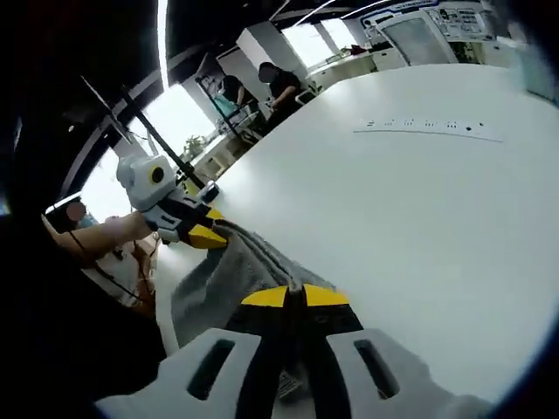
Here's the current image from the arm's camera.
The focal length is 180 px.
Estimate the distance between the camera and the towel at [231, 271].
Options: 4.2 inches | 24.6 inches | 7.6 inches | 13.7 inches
7.6 inches
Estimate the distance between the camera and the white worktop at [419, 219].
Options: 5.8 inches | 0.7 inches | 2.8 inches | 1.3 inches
5.8 inches
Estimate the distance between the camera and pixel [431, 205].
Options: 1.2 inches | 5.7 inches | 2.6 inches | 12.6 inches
5.7 inches
